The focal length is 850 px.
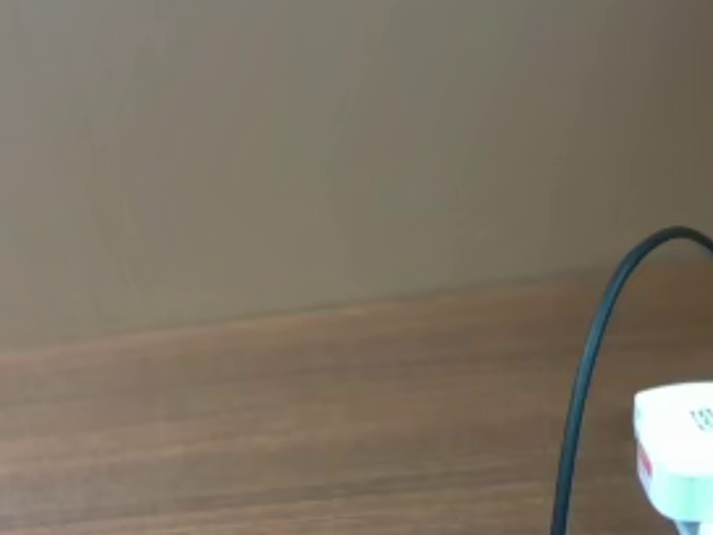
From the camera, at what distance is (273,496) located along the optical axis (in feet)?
1.398

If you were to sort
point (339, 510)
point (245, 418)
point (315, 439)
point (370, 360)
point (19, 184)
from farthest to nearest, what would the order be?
point (19, 184) > point (370, 360) > point (245, 418) > point (315, 439) > point (339, 510)

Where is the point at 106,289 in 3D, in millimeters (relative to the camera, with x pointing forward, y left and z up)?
(636, 186, -17)

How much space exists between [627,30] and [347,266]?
9.77 inches

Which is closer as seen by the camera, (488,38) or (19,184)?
(488,38)

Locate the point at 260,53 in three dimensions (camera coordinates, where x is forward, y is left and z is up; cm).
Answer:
(56.9, 6.3, 13.9)

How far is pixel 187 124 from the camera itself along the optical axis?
587 millimetres

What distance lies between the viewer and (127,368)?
0.587m

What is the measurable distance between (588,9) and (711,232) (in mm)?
186

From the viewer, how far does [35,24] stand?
56.2 cm

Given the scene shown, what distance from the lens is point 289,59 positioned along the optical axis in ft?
1.870

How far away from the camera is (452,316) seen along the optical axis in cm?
59.0

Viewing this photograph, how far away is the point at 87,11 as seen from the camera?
559mm

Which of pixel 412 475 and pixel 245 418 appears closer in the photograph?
pixel 412 475

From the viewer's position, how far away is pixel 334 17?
0.559 meters

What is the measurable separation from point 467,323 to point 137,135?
0.851 ft

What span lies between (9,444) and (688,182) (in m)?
0.484

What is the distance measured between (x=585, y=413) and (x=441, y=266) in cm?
19.9

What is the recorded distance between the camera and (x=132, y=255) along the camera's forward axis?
2.049 feet

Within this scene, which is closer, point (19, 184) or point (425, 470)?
point (425, 470)

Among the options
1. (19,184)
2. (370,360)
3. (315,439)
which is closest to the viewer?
(315,439)

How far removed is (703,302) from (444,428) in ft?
0.687

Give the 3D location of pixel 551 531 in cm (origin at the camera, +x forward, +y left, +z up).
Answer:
(37.0, -8.7, -11.7)
